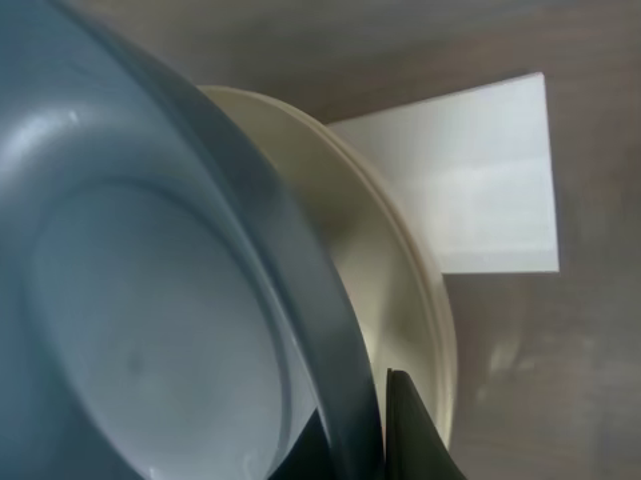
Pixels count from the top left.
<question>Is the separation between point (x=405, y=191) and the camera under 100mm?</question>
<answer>no</answer>
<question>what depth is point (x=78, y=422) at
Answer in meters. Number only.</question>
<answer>0.162</answer>
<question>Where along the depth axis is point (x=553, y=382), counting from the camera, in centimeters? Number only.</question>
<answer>16.0</answer>
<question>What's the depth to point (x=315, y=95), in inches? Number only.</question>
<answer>8.2</answer>
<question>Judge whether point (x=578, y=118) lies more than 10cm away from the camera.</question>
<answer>yes</answer>
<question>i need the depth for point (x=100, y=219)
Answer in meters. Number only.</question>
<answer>0.139</answer>
